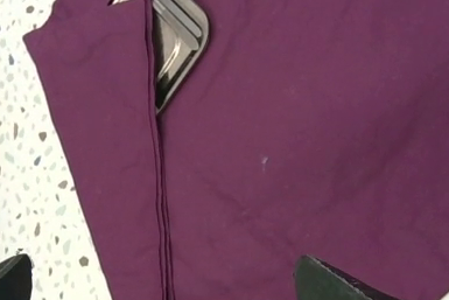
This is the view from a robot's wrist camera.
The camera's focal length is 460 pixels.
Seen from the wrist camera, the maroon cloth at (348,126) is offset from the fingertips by 0.158 metres right.
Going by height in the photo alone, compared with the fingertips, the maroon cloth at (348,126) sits higher.
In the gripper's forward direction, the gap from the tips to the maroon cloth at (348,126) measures 0.228 metres.
